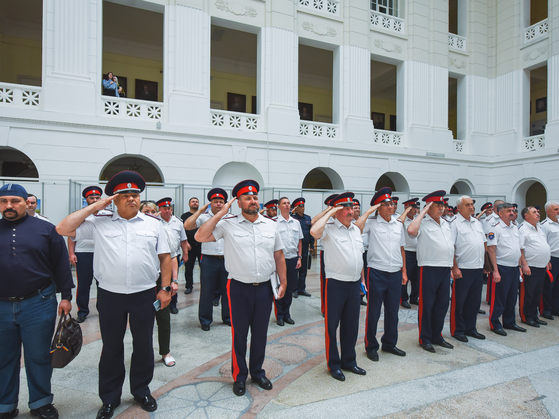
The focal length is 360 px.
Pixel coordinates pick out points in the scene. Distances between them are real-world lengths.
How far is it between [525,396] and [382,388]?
133cm

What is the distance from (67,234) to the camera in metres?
2.96

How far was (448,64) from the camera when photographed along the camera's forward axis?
53.6ft

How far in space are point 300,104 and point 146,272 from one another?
18.3m

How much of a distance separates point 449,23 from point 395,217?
20.5 m

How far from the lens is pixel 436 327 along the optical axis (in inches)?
179

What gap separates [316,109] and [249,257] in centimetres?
1849

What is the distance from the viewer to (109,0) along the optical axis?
12.2 m

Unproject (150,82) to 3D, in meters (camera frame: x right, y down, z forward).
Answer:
(-5.95, -5.88, 17.29)

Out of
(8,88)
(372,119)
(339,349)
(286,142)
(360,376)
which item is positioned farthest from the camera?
(372,119)

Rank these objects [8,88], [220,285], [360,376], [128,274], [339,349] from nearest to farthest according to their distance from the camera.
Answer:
[128,274]
[360,376]
[339,349]
[220,285]
[8,88]

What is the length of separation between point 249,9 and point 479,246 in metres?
12.1

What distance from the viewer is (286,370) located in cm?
390

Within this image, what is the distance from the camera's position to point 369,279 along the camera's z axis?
4.18 m

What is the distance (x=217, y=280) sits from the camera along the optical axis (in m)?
5.84

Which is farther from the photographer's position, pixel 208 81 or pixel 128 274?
pixel 208 81

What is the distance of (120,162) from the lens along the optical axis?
16456 mm

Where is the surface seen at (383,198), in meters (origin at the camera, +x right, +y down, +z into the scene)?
(1.25, -0.12, 4.23)

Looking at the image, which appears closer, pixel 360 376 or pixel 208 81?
pixel 360 376

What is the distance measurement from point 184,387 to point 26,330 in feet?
4.72

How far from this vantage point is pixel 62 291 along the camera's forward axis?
3141 mm

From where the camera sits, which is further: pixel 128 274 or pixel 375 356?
pixel 375 356

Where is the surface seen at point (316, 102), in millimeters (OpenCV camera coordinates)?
(2171, -6121, 20713)
